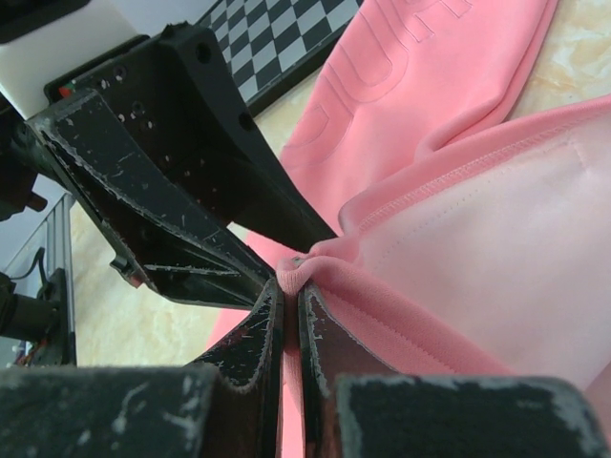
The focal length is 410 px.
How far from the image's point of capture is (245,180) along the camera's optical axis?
7.20 inches

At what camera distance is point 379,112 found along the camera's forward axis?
37.3 cm

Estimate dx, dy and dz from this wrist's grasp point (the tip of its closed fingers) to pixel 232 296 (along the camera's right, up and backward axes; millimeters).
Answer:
(-28, -7, -29)

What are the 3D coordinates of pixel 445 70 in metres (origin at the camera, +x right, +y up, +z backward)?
(0.117, 0.133, -0.344)

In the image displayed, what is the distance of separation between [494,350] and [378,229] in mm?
83

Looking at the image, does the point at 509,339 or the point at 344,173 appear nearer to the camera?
the point at 509,339

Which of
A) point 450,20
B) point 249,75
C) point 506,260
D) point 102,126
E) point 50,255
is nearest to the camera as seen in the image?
point 102,126

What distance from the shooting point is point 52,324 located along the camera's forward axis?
0.603 m

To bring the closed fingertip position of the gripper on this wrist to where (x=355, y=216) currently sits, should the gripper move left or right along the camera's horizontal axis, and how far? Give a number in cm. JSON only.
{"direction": "right", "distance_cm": 3.1}

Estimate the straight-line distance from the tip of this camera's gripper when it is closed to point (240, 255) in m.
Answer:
0.027

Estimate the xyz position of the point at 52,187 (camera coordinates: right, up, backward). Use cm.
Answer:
(-50.2, 8.2, -81.1)

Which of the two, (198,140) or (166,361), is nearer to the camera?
(198,140)

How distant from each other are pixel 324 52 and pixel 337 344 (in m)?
0.418

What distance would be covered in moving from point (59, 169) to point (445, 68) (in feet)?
1.005

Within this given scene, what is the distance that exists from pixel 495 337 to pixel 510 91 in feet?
0.621

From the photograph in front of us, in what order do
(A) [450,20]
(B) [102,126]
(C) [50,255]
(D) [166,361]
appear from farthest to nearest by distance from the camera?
(C) [50,255]
(D) [166,361]
(A) [450,20]
(B) [102,126]

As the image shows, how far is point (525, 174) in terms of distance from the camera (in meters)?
0.213

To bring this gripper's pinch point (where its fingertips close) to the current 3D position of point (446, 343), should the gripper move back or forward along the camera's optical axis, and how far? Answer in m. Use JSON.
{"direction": "forward", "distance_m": 0.030}

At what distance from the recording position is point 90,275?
620 millimetres

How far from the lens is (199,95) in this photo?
0.165 metres

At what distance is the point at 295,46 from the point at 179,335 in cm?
34.7

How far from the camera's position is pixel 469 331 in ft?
0.679

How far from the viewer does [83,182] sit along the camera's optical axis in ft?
0.495

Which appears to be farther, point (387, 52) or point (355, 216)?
point (387, 52)

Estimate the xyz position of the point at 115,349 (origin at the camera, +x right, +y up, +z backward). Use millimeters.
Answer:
(-231, -147, -498)

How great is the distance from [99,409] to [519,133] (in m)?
0.228

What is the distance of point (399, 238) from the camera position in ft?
0.744
